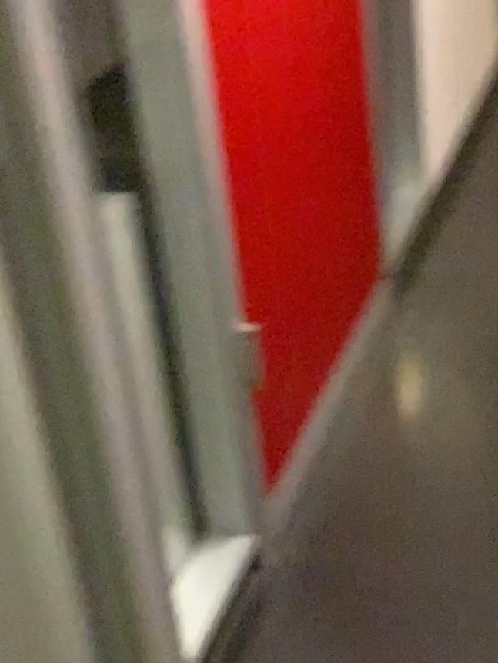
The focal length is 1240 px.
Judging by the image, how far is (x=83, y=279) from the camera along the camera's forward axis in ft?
4.17

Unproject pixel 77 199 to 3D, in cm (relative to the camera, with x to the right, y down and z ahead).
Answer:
(-17, -13, 123)

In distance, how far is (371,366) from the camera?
286 centimetres

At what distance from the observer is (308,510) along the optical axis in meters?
2.40

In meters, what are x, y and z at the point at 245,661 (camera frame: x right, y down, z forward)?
(-0.01, 0.55, 2.07)

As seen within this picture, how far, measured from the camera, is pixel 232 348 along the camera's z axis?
6.71ft

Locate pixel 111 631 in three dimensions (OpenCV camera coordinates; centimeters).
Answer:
(-17, 38, 158)

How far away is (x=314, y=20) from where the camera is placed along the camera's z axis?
2212mm

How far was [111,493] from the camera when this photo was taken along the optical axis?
1.42m

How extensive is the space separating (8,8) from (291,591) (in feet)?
4.41

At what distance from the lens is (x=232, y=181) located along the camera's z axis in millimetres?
1932

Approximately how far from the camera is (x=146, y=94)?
1857mm

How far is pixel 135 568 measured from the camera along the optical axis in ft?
4.80
